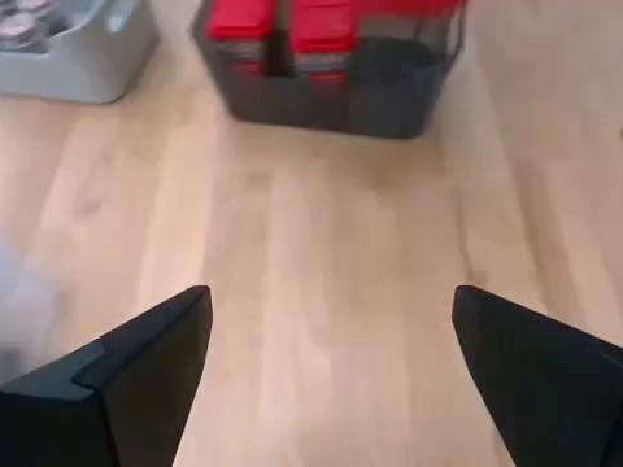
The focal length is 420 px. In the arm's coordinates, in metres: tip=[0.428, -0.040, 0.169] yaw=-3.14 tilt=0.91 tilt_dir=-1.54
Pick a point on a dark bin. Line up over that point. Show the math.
Dark bin: pixel (379, 104)
Going straight down, the gripper lands at: (319, 419)
Offset right in the picture ≈ 0.050 m
Offset up in the picture ≈ 0.206 m
Picture right, in the arm's axes = (cos(yaw), sin(yaw)) = (cos(-3.14), sin(-3.14)) = (-1.000, -0.002)
Picture up, in the arm's axes = (-sin(yaw), cos(yaw)) = (0.002, -1.000)
Move = offset right × picture right + offset up × picture up = 0.050 × (-1.000, -0.002) + 0.206 × (0.002, -1.000) = (-0.050, -0.206) m
New position = tip + move = (0.428, -0.040) + (-0.050, -0.206) = (0.378, -0.246) m
Distance to move = √((-0.050)² + (-0.206)²) = 0.212 m
Lined up before moving (within 0.02 m)? 0.212 ≥ 0.02, so no
